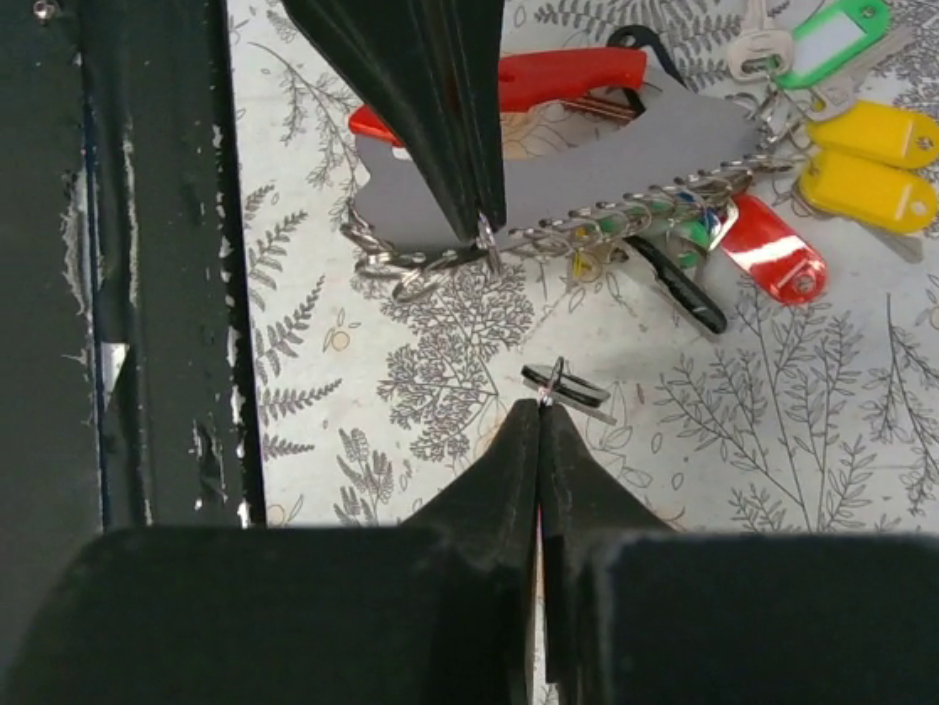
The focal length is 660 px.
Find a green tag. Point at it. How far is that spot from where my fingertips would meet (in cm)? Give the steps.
Where the fingertips would meet: at (541, 419), depth ≈ 14.9 cm
Green tag: at (842, 36), depth ≈ 24.8 cm
Forward = object depth − fingertip depth = 24.8 − 14.9 = 9.9 cm
Right of the fingertips ≈ 11.4 cm
Down from the fingertips ≈ -13.3 cm
Distance = √(forward² + right² + down²) = √(9.9² + 11.4² + (-13.3)²) = 20.1 cm
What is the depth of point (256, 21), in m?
0.284
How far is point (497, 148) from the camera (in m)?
0.153
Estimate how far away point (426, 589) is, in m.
0.033
